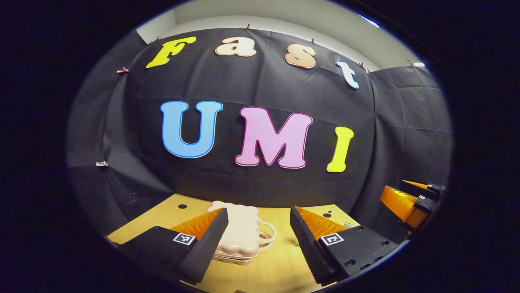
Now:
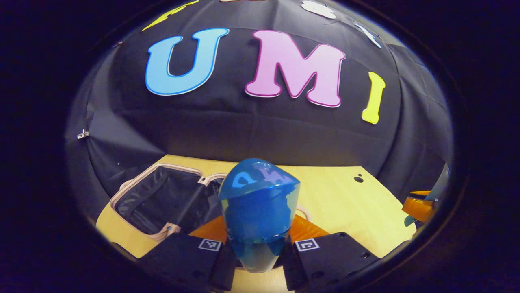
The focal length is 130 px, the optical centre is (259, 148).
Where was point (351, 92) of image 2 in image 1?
[316, 152]
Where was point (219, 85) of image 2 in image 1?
[219, 155]
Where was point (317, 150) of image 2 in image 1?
[289, 197]
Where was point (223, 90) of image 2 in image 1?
[220, 157]
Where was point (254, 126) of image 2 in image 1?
[242, 183]
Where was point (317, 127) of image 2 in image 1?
[287, 181]
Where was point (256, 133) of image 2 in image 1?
[244, 187]
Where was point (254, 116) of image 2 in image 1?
[242, 177]
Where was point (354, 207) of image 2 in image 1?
hidden
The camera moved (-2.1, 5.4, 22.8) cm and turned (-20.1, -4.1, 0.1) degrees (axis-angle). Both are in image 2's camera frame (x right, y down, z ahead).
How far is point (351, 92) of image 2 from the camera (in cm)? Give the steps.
In image 1: (316, 152)
Lens distortion: too large to triangulate
Estimated depth ≈ 36.5 cm
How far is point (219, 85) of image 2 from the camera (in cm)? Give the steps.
In image 1: (219, 155)
Lens distortion: too large to triangulate
Estimated depth ≈ 34.8 cm
